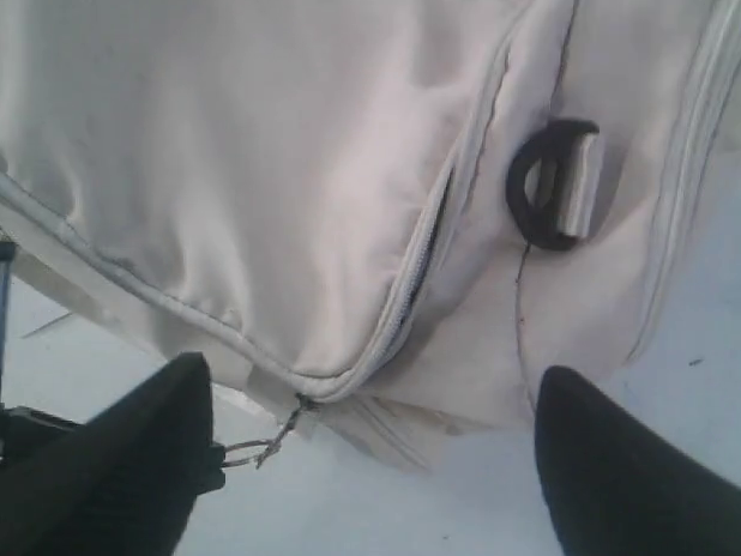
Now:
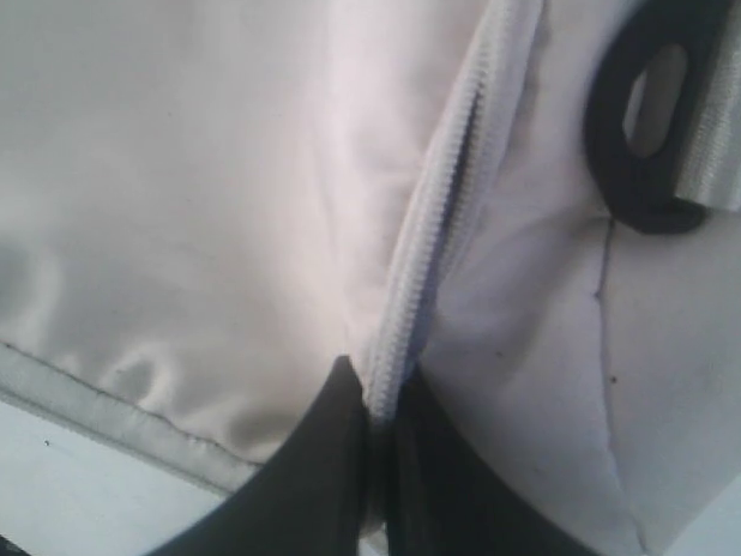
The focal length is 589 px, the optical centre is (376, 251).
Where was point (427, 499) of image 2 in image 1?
on the gripper
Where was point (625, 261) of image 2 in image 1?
[546, 262]
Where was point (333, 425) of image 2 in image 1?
on the gripper
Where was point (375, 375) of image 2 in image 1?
moved
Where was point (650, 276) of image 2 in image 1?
[559, 271]
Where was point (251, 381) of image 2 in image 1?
[317, 327]
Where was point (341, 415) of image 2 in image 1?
on the gripper
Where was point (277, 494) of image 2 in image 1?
on the gripper
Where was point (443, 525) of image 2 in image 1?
on the gripper
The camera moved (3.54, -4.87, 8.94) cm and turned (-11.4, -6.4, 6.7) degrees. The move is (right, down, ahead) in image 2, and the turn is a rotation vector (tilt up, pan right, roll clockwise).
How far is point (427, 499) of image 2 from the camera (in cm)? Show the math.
Same point in image 1: it moves with the camera, so can't triangulate
Estimated depth: about 7.1 cm
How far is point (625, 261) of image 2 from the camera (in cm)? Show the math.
Same point in image 1: (546, 262)
Lens distortion: small
Corrected for the turn = (546, 262) rotated by (11.4, 6.4, -6.7) degrees = (617, 116)
Parallax in y = 116 - 261 = -145 px
Pixels from centre = 116 - 251 = -135 px
Depth = (focal length * move down - pixels from centre * move ahead) / parallax = (589 * (-4.87) - (-135) * 8.94) / (-145) = (-2868.43 - (-1206.9)) / (-145) = -1661.53 / (-145) = 11.5 cm
